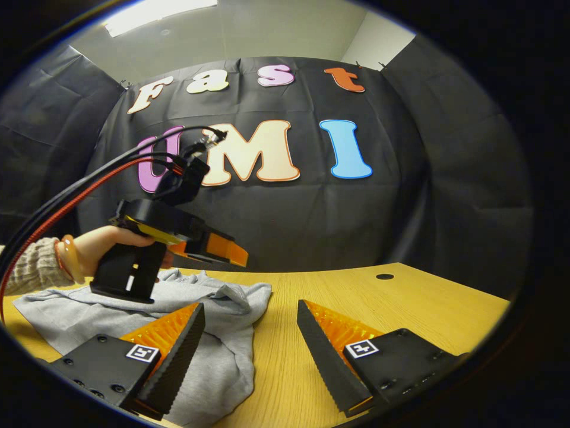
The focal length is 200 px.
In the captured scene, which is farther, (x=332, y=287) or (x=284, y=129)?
(x=284, y=129)

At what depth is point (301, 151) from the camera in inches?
27.64

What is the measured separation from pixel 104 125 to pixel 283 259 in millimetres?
1319

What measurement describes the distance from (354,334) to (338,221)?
61.1 centimetres

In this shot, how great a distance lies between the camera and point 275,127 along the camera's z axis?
2.341 feet

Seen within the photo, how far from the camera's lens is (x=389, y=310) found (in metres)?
0.297

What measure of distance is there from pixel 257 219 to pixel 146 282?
0.513 meters

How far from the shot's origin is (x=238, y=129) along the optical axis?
709 millimetres

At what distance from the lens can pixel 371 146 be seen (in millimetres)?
703

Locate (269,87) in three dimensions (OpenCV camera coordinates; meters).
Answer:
(-0.039, -0.714, 0.745)

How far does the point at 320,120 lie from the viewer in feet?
2.365

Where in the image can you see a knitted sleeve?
(21, 270)

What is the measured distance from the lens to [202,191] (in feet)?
2.240

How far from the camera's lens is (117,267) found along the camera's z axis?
0.455 ft

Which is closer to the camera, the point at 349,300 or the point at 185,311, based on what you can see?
the point at 185,311

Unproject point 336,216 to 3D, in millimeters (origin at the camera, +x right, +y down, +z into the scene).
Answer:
(189, 10, 678)

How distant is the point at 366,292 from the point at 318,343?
396mm

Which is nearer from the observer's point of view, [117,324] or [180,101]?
[117,324]
